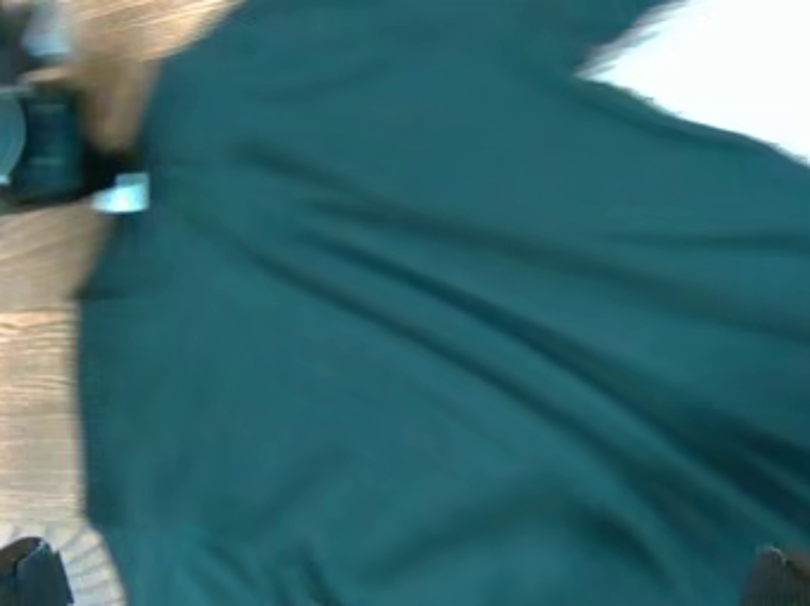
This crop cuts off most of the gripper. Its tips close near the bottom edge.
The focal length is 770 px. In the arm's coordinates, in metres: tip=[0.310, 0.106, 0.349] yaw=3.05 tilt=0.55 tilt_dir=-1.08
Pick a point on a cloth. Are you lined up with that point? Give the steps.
Cloth: at (521, 352)
Spot straight below the gripper: (608, 381)
Error right in the picture ≈ -0.049 m
Error up in the picture ≈ 0.015 m
Picture right, in the arm's axes = (cos(yaw), sin(yaw)) = (cos(3.05), sin(3.05)) = (-0.996, 0.091)
Picture up, in the arm's axes = (-sin(yaw), cos(yaw)) = (-0.091, -0.996)
Move = error right × picture right + error up × picture up = -0.049 × (-0.996, 0.091) + 0.015 × (-0.091, -0.996) = (0.047, -0.019) m
Goal = tip + move = (0.310, 0.106) + (0.047, -0.019) = (0.357, 0.087) m
Distance to move = √(0.047² + (-0.019)²) = 0.051 m
Lined up (within 0.02 m)? 0.051 ≥ 0.02, so no
